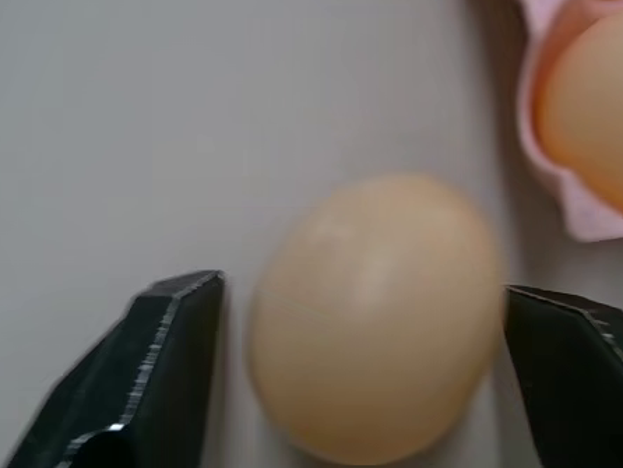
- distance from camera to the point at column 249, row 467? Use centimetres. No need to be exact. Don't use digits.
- ten centimetres
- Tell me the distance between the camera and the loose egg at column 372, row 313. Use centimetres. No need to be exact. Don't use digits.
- seven centimetres
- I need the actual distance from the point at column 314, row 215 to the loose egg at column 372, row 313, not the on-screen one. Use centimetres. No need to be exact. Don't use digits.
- two centimetres
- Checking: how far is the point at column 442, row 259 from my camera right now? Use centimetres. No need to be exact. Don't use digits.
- eight centimetres
